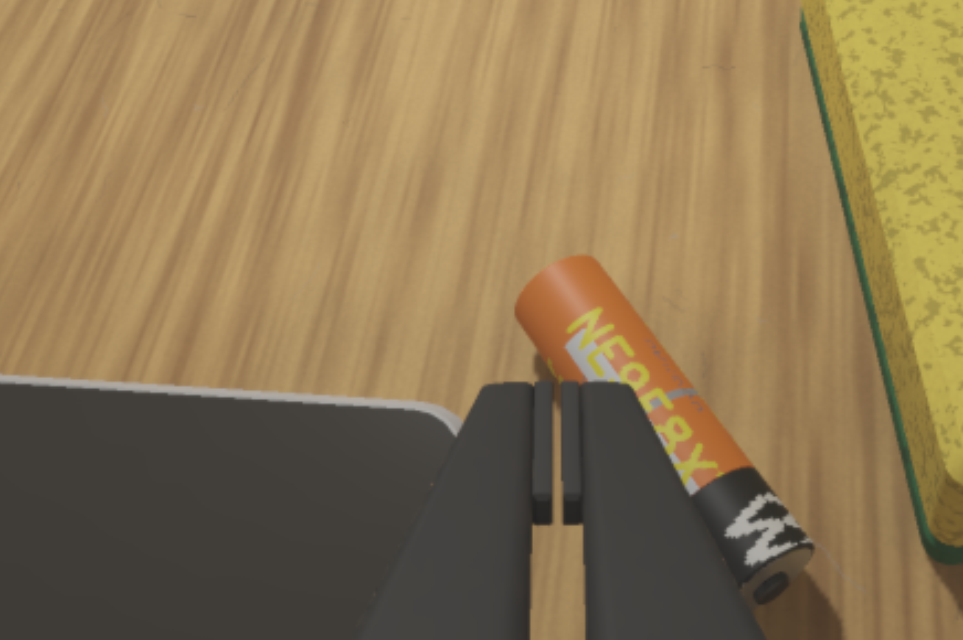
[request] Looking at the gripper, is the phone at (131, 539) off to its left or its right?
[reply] Left.
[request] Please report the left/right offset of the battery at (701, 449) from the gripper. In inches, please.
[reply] Right 0.7in.
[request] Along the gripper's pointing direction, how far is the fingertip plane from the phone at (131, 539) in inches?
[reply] Approx. 0.2in.
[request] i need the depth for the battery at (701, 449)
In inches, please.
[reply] Approx. 5.5in.
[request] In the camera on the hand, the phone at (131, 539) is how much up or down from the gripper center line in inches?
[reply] Down 1.1in.
